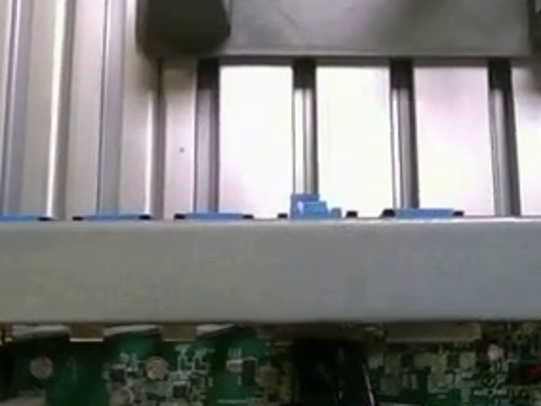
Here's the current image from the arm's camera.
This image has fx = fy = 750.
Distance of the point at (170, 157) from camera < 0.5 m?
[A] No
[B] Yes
[B]
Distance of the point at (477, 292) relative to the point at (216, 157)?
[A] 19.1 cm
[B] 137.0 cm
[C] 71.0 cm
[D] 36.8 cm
[A]
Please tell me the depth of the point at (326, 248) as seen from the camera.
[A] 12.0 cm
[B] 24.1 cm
[A]
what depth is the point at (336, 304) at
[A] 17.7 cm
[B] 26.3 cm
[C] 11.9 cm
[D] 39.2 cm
[C]
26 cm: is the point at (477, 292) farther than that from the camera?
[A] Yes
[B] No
[B]
